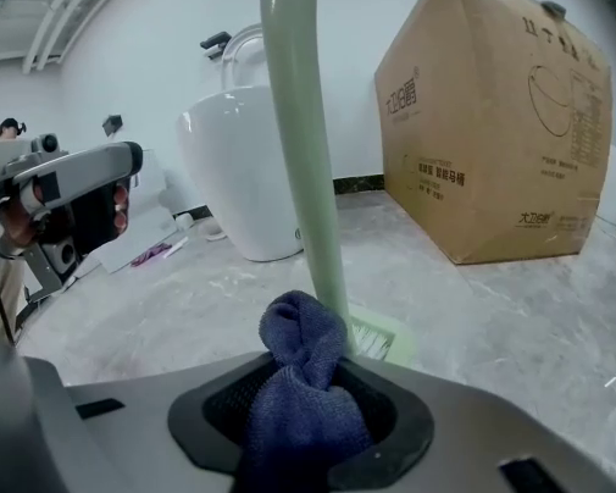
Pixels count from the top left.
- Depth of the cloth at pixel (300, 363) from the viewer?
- 8.4 centimeters
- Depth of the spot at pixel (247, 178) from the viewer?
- 39.2 centimeters
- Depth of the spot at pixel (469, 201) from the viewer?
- 31.1 centimeters
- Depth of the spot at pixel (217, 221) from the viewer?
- 48.6 centimeters
